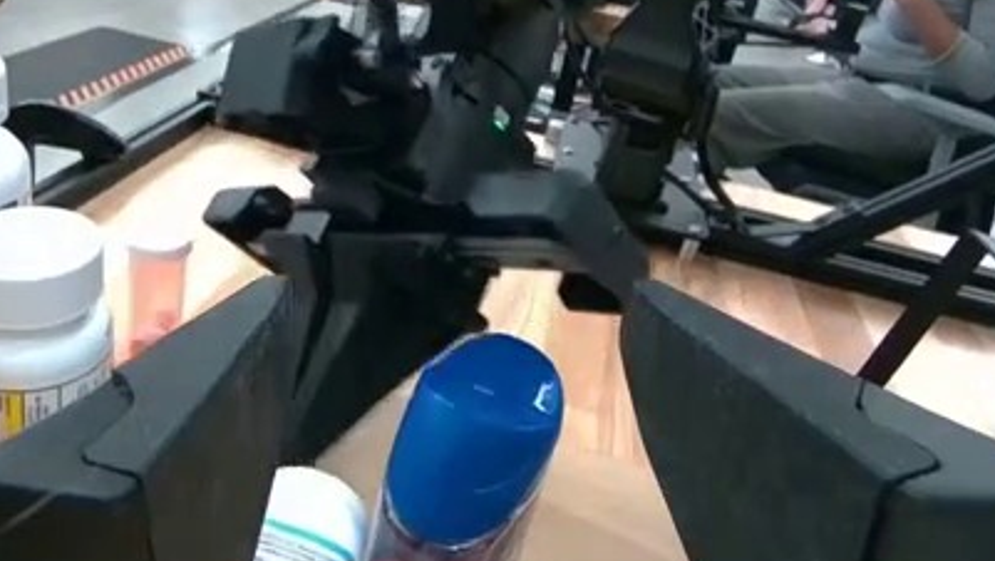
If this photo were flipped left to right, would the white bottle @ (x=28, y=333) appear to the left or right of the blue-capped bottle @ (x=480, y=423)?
right
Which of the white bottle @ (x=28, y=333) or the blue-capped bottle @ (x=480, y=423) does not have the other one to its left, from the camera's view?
the white bottle
